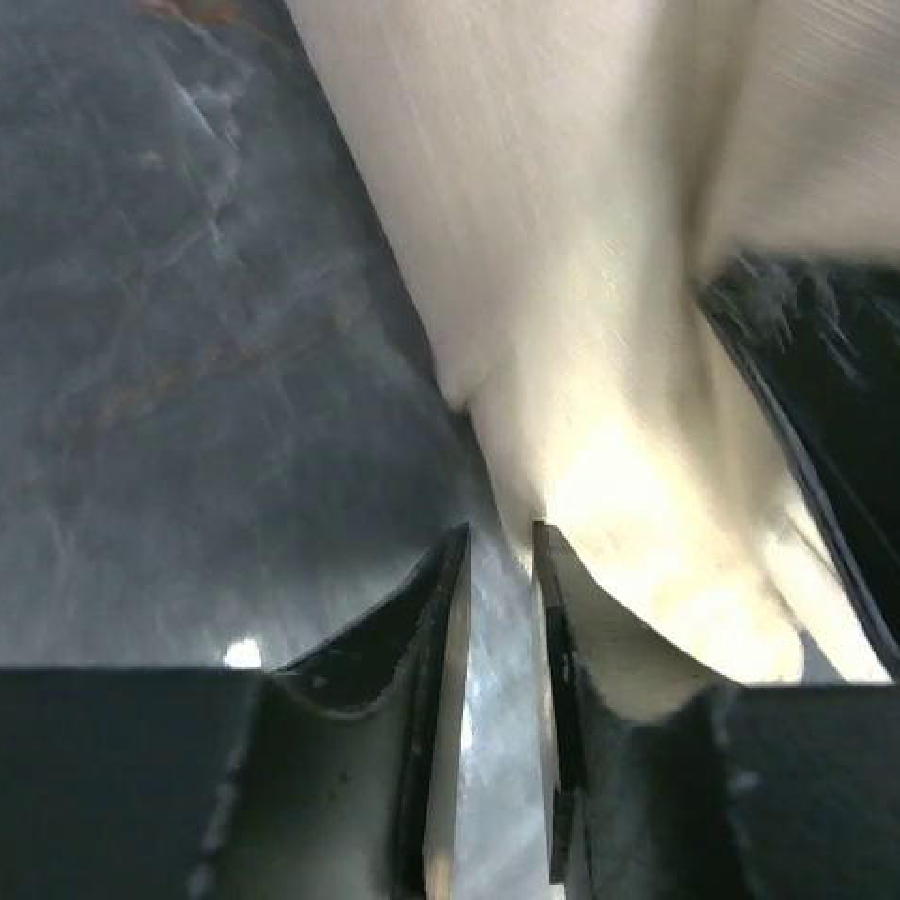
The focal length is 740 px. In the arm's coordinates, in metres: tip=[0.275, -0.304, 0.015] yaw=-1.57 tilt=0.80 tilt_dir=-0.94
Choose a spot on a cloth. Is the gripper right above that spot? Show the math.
Cloth: pixel (565, 158)
Where the gripper would land: (473, 528)
Error right in the image ≈ 0.009 m
Error up in the image ≈ 0.073 m
Image right, in the arm's axes = (cos(yaw), sin(yaw)) = (cos(-1.57), sin(-1.57)) = (0.001, -1.000)
Image up, in the arm's axes = (-sin(yaw), cos(yaw)) = (1.000, 0.001)
Move = error right × image right + error up × image up = 0.009 × (0.001, -1.000) + 0.073 × (1.000, 0.001) = (0.073, -0.009) m
New position = tip + move = (0.275, -0.304) + (0.073, -0.009) = (0.348, -0.313) m
Length of the move = √(0.073² + (-0.009)²) = 0.074 m
Lined up (within 0.02 m)? 0.074 ≥ 0.02, so no
